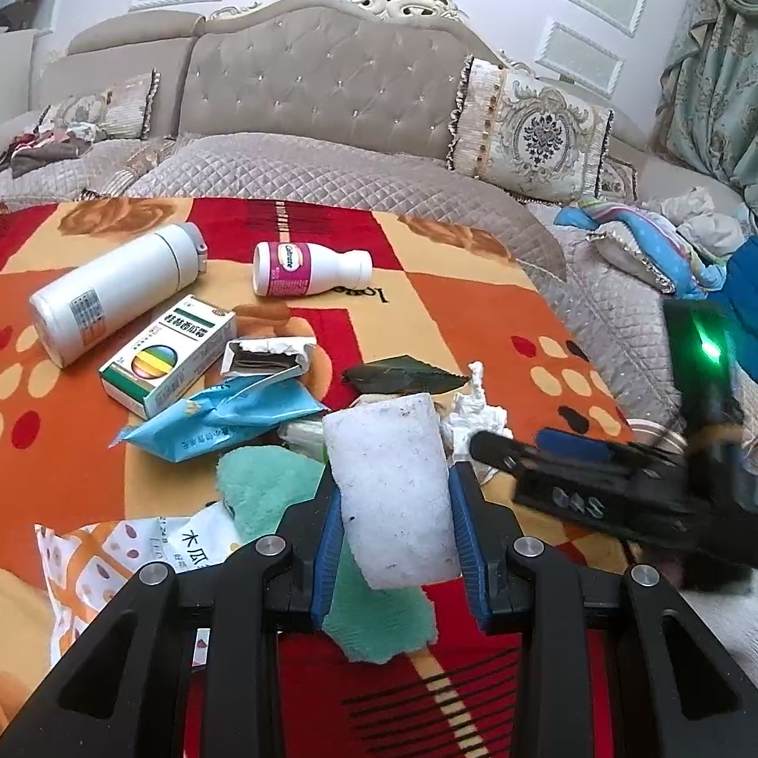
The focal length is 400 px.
What width must the gripper clear to close on the pink-labelled bottle? (Unit: mm) Roughly is fine. Number only. Answer: 46
distance from camera to the white sponge block? (Unit: mm) Roughly is fine. Number only. Answer: 103
camera to the pink-labelled bottle distance pls
(Unit: mm) Roughly is fine. Number only. Answer: 320
